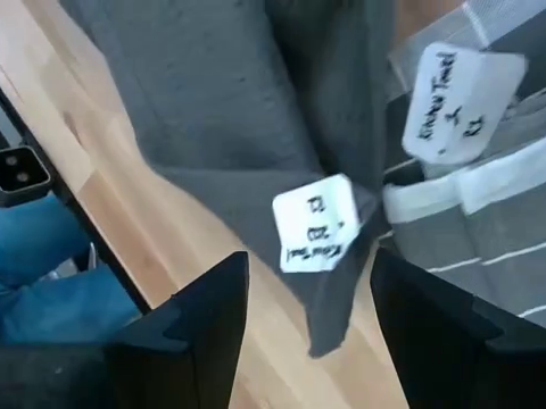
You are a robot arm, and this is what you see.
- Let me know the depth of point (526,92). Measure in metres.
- about 0.146 metres
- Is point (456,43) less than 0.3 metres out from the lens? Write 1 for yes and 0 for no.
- 1
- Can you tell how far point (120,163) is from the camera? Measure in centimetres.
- about 31.1 centimetres
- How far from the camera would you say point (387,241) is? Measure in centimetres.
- about 19.2 centimetres
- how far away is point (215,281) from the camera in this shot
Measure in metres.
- about 0.082 metres
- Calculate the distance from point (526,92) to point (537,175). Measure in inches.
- about 1.4 inches
